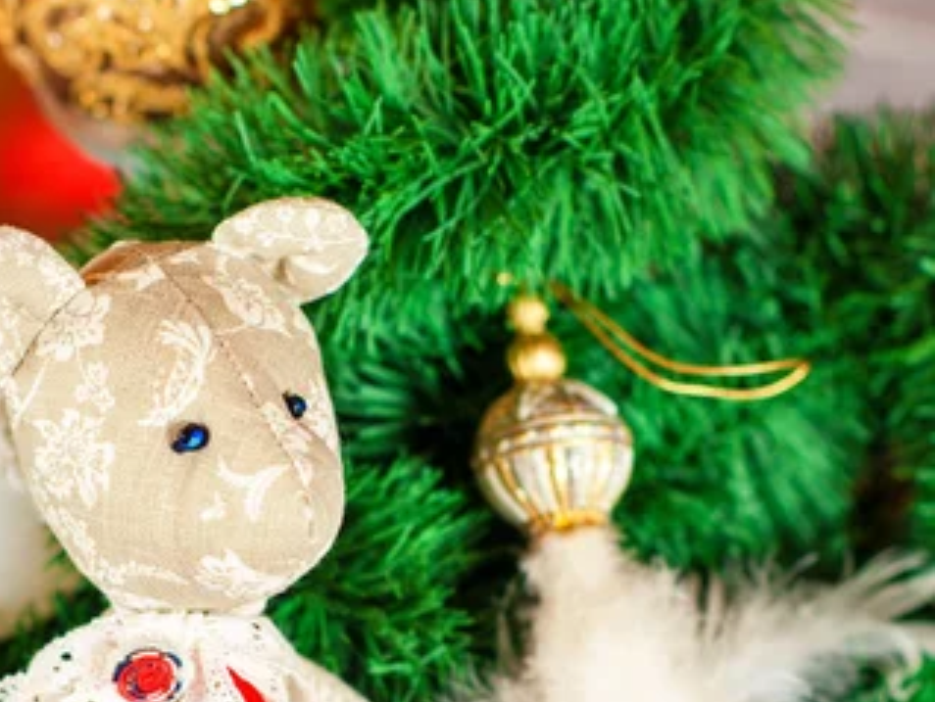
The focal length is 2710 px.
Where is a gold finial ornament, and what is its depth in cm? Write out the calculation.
Pixel: (551, 439)
Edges: (524, 295), (568, 530)
Span in the image = √((568 - 524)² + (530 - 295)²) = 239 px
Real span ≈ 5.4 cm
Depth = focal length × real span / span in the image = 2710 × 5.4 / 239 = 61.2 cm
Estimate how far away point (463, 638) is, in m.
0.618
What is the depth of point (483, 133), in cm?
57.6
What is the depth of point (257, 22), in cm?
65.4
